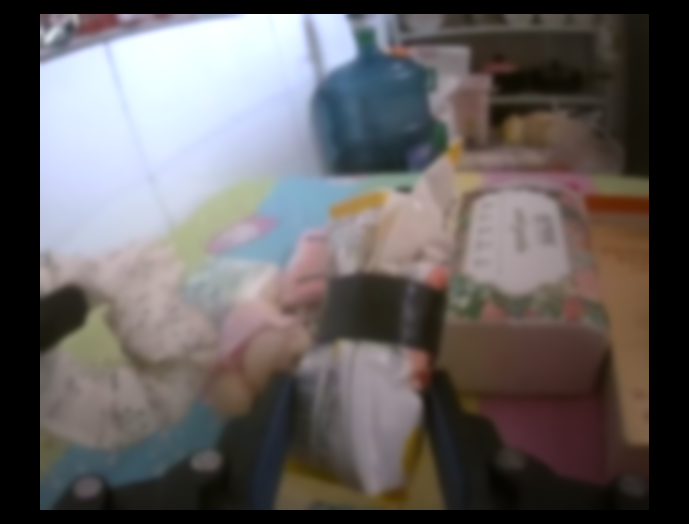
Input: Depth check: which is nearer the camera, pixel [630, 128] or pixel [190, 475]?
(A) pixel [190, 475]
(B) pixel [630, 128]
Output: A
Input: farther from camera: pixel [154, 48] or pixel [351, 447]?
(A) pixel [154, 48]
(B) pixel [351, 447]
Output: A
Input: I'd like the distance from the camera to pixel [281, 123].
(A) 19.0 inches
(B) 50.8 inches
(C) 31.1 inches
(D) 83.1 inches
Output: C
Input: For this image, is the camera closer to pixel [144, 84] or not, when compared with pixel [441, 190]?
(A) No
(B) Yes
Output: A
